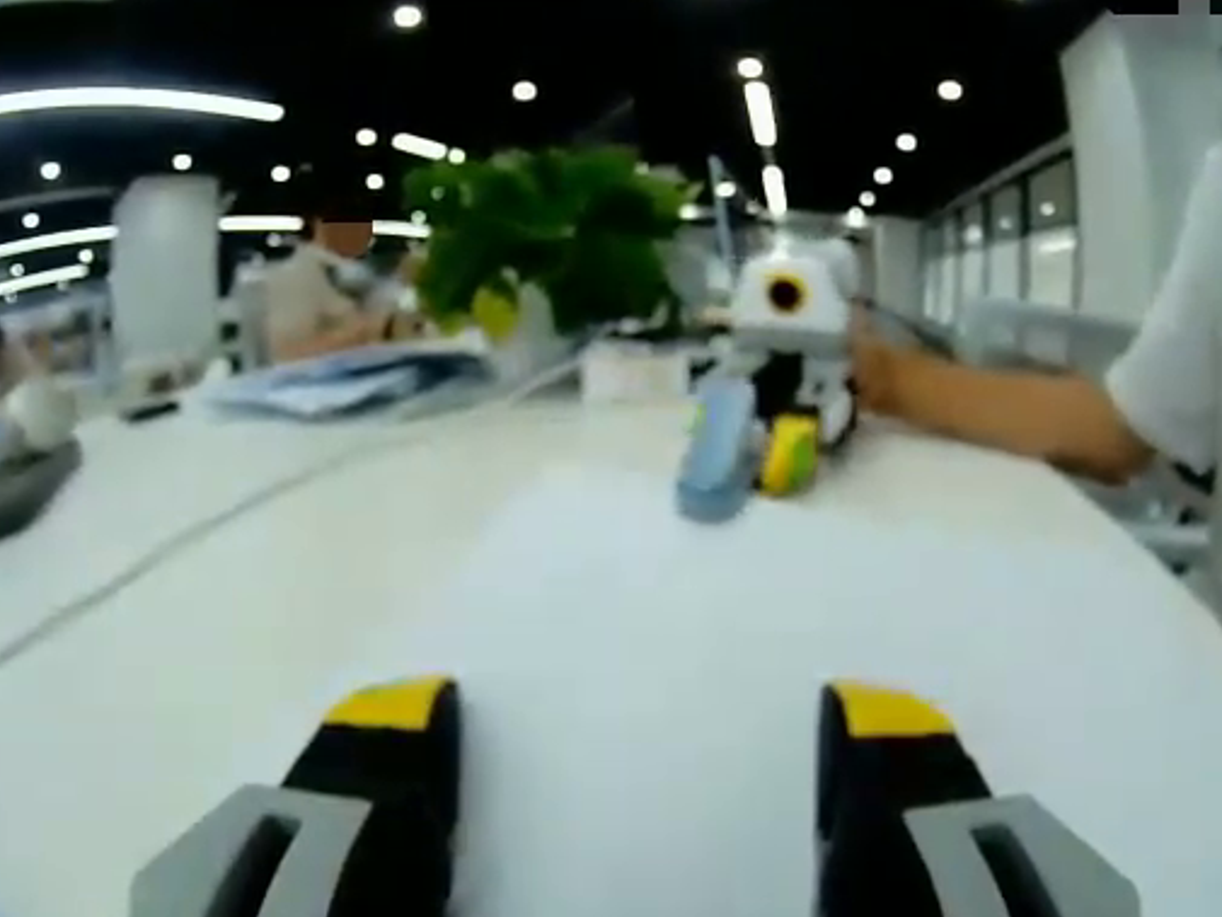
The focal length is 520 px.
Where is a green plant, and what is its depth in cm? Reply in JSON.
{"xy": [574, 226], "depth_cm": 42.6}
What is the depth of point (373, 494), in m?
0.245
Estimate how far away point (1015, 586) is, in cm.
16.4
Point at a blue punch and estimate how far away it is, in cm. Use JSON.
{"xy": [719, 458], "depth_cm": 22.6}
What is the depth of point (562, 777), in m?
0.096
